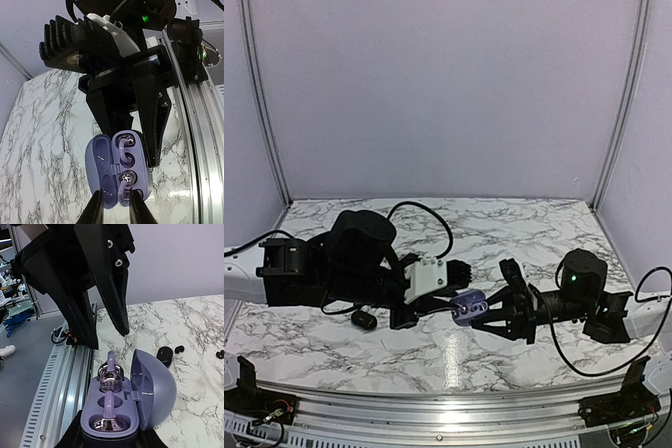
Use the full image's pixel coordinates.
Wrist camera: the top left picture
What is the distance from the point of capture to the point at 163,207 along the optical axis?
255 millimetres

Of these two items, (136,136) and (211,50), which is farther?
(211,50)

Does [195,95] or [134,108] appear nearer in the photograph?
[134,108]

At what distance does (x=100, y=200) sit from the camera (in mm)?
78

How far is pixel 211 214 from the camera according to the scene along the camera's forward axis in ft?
0.69

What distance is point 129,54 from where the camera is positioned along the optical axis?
143 millimetres

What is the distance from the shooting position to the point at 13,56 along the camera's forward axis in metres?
0.68

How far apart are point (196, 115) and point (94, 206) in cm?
33.3

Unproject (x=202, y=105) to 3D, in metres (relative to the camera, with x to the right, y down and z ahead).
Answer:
(0.217, -0.017, 0.335)

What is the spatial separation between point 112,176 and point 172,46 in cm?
47.5

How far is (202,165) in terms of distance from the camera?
26.9cm

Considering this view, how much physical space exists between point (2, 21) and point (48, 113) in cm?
50.0

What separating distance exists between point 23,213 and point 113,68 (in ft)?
1.57

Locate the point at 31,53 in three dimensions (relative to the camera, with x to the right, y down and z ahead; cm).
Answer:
(-40.4, -29.5, 68.1)

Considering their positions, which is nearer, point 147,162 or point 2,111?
point 147,162

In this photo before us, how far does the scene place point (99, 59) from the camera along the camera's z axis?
0.339 ft

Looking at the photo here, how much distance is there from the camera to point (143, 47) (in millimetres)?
172
